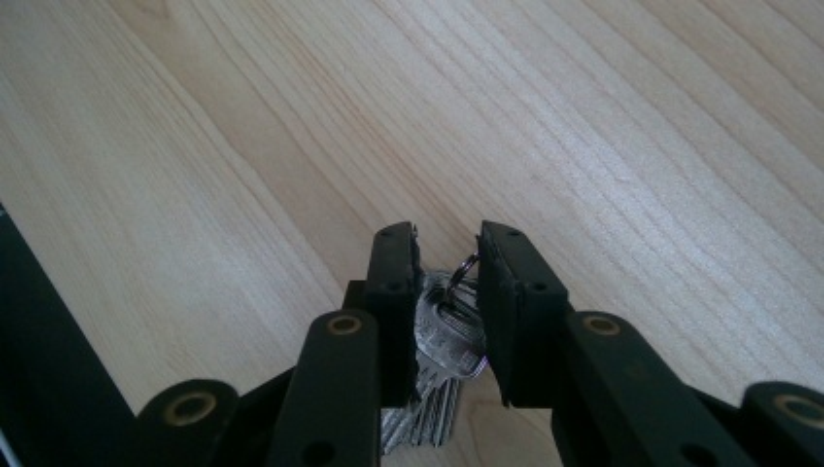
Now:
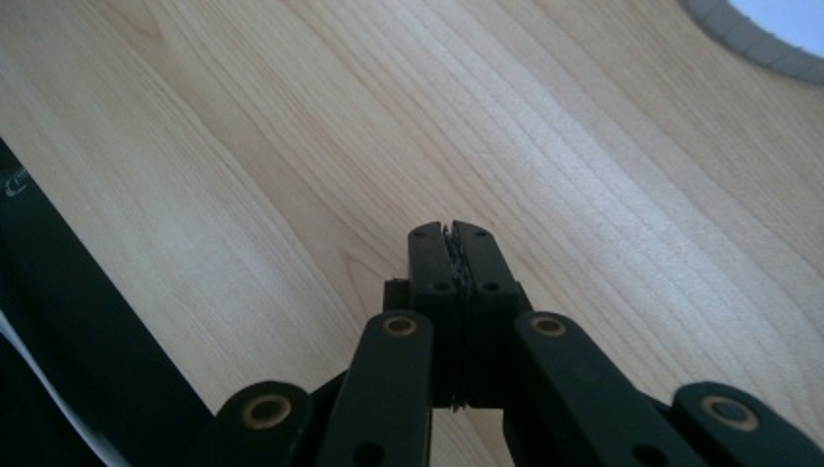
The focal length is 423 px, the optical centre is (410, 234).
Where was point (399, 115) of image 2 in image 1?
[497, 121]
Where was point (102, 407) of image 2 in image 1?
out of view
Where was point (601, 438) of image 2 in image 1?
on the gripper
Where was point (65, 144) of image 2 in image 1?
[40, 155]
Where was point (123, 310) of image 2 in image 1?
[100, 380]
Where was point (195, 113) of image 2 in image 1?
[208, 116]
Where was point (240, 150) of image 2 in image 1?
[266, 167]
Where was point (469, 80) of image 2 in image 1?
[605, 71]
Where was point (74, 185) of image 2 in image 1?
[48, 209]
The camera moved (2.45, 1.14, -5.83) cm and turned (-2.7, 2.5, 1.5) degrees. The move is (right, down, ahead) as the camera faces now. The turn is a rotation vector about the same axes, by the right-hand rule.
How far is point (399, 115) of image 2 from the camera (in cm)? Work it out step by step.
In image 1: (497, 121)
Lens distortion: small
Without the rotation = (497, 121) rotated by (2.7, -2.5, -1.5) degrees = (476, 98)
Disparity in x = 476 - 399 = 77 px
Pixels from centre = 476 - 410 = 66 px
Depth = (focal length × move right - pixels from centre × move ahead) / disparity = (423 × 2.45 - 66 × (-5.83)) / 77 = (1036.35 - (-384.78)) / 77 = 1421.13 / 77 = 18.5 cm
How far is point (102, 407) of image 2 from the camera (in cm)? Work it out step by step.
In image 1: out of view, so can't triangulate
Estimated depth ≈ 21.7 cm
